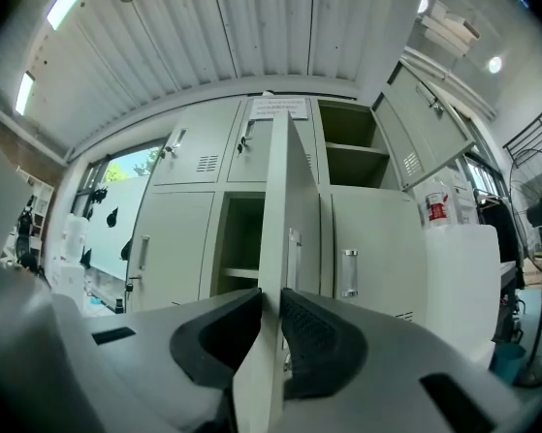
distance from camera to pixel (343, 238) ... 0.331 m
depth of pixel (180, 229) ... 0.378 m
pixel (404, 223) camera depth ... 0.324 m
